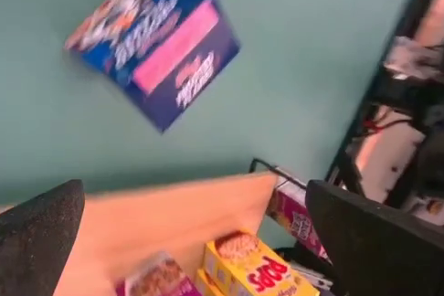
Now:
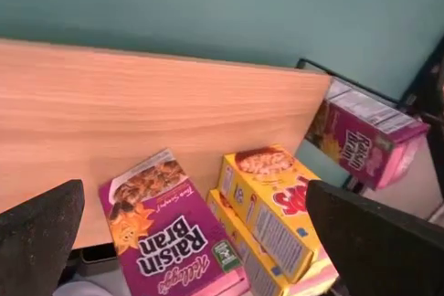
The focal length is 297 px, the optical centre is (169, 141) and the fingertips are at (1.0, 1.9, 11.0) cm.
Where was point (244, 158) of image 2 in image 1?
[221, 245]
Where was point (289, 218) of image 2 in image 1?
out of view
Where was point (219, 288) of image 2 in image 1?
out of view
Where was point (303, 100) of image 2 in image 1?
[258, 194]
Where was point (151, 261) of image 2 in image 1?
out of view
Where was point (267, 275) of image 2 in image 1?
out of view
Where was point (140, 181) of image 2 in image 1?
[149, 281]
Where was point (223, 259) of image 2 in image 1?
out of view
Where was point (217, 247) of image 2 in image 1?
out of view
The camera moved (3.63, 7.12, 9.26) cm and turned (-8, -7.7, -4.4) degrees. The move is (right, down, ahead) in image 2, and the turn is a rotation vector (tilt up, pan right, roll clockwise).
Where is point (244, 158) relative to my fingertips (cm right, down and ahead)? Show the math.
Same point in image 1: (221, 245)
Lens distortion: small
Without the rotation = (221, 245) rotated by (8, 7.7, 4.4) degrees = (254, 208)
Shift in y = 208 - 158 = 50 px
Pixels from centre = 208 - 141 = 67 px
Depth = (focal length · move down - pixels from centre · move ahead) / shift = (297 · 7.12 - 67 · 9.26) / 50 = (2114.64 - 620.42) / 50 = 1494.22 / 50 = 29.9 cm
Right of the camera = (x - centre x) · depth / focal length = (244 - 169) · 29.9 / 297 = 7.6 cm
Down from the camera = (y - centre y) · depth / focal length = (158 - 141) · 29.9 / 297 = 1.7 cm
Offset = (right, down, depth) - fingertips = (7.6, 1.7, 29.9) - (1.0, 1.9, 11.0) = (6.6, -0.2, 18.9) cm
If I closed now, would that point be between the fingertips? no
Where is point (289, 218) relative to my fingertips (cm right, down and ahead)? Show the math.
Same point in image 1: out of view, so can't triangulate
Depth by eye ≈ 23.6 cm
Right of the camera = (x - centre x) · depth / focal length = (289 - 169) · 23.6 / 297 = 9.5 cm
Down from the camera = (y - centre y) · depth / focal length = (218 - 141) · 23.6 / 297 = 6.1 cm
Offset = (right, down, depth) - fingertips = (9.5, 6.1, 23.6) - (1.0, 1.9, 11.0) = (8.5, 4.2, 12.6) cm
If I closed now, would that point be between the fingertips? no
